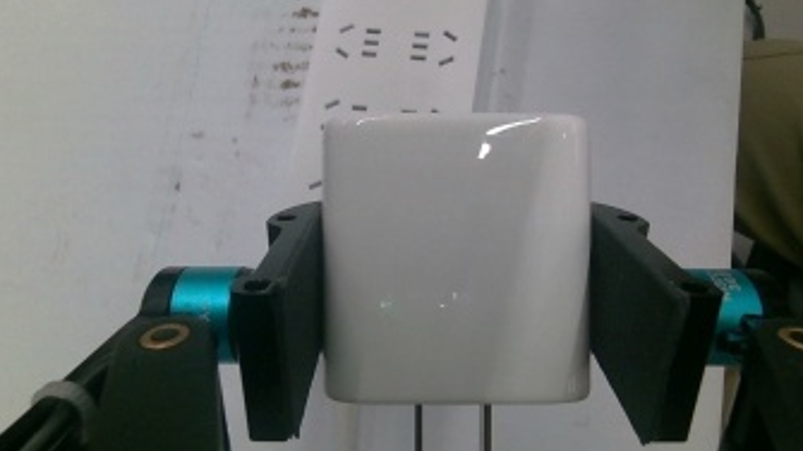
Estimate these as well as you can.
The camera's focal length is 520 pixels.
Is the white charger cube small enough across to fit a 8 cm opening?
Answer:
yep
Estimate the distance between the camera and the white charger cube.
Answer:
9.2 cm
